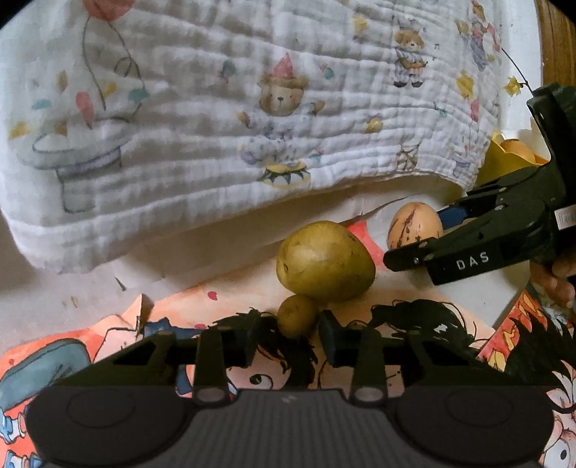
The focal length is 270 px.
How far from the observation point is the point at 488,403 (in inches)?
1.63

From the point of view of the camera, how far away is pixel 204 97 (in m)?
0.10

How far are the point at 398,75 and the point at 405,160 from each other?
72 millimetres

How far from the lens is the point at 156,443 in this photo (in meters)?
0.04

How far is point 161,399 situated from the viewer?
0.05 metres

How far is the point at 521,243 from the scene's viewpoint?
10.2cm

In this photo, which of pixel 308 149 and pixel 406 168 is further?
pixel 406 168

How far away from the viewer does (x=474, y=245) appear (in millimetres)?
122

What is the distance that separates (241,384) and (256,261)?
0.308 ft

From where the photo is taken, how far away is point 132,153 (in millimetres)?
78

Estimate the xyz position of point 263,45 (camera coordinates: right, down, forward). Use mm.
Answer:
(-12, -96, 112)

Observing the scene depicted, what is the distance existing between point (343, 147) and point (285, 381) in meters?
0.15

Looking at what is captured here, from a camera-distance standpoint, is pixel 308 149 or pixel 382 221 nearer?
pixel 308 149

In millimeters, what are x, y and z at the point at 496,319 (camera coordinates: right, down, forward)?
(162, 63, 155)

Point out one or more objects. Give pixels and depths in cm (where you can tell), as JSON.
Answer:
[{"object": "small fruit", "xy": [296, 314], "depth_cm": 15.7}, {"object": "cartoon poster", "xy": [415, 326]}, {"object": "yellow bowl", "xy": [500, 162], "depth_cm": 24.8}, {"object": "pear", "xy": [326, 261], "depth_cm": 16.2}]

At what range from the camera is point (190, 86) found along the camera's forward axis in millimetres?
94

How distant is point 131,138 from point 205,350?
0.08m
